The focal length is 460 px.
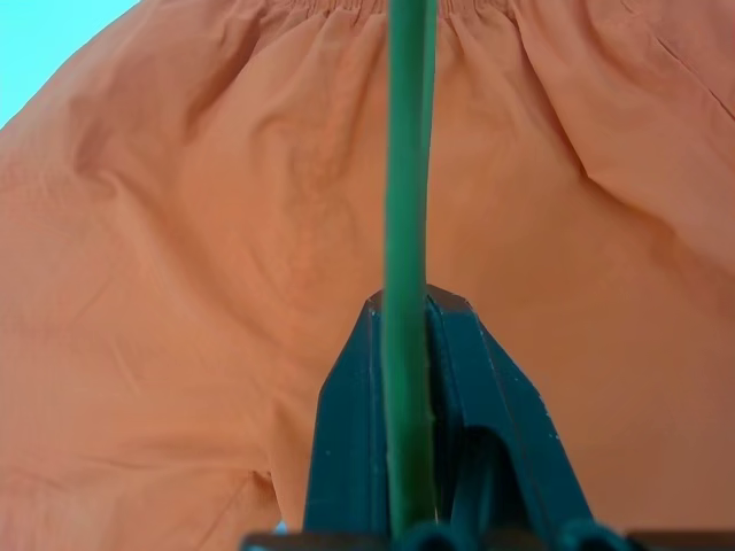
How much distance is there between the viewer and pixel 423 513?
0.06 meters

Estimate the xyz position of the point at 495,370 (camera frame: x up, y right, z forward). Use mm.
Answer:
(-14, 19, 68)

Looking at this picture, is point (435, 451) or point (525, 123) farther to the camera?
point (525, 123)

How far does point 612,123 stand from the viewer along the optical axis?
189mm

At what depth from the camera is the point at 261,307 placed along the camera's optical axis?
20.5cm

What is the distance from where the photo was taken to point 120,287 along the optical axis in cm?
21.9

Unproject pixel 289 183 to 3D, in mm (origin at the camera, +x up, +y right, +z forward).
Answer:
(40, -34, 199)

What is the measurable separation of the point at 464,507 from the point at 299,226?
0.15m

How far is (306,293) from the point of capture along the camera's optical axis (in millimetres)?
200

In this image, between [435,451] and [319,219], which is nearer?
[435,451]

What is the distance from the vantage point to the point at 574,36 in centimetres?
19.6

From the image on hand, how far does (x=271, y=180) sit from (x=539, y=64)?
0.13m

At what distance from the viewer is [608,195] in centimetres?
19.2

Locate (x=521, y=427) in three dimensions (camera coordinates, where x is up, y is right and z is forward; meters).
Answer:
(-0.021, 0.021, 0.061)

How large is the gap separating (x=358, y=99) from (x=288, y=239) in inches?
2.68

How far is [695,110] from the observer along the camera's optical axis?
18.1 cm

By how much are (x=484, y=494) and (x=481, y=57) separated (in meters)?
0.19

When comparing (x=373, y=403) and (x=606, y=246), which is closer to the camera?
(x=373, y=403)

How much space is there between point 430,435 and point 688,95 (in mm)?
192

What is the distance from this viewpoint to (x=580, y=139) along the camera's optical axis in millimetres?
193

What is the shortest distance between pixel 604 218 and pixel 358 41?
13.1cm
